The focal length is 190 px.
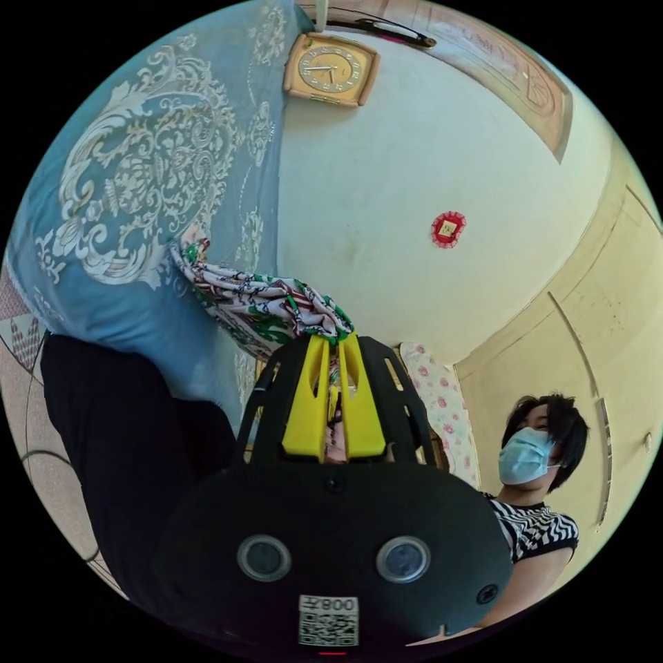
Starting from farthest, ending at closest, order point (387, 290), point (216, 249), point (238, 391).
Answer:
1. point (387, 290)
2. point (238, 391)
3. point (216, 249)

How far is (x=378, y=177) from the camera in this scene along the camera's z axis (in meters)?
0.845

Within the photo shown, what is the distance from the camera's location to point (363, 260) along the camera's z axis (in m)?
1.345

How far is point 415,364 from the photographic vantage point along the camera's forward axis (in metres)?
2.219

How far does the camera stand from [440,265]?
1.375 m

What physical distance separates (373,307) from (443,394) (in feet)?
4.486

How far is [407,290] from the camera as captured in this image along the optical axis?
5.274ft

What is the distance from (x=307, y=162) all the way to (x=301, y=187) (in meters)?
0.149

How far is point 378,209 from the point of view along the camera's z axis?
1.018m

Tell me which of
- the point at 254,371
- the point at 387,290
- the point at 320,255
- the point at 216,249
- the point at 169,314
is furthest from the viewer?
the point at 387,290

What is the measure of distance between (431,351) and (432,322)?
2.611ft

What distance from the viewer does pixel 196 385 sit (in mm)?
342

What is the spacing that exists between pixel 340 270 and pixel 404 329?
3.628 feet

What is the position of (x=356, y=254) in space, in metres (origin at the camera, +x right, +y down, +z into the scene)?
(0.160, -0.581, 1.295)

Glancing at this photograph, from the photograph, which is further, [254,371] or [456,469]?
[456,469]

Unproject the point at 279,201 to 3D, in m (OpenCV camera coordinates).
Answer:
(-0.316, -0.779, 0.932)

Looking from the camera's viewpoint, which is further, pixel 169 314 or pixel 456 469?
pixel 456 469

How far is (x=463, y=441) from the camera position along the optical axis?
163.8 centimetres

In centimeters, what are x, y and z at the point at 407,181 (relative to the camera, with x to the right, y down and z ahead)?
(42.2, -89.2, 85.9)

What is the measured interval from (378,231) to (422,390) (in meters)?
1.731

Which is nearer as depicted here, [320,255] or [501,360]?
[320,255]

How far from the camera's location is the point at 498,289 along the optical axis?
1585mm

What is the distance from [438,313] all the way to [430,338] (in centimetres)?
51.8
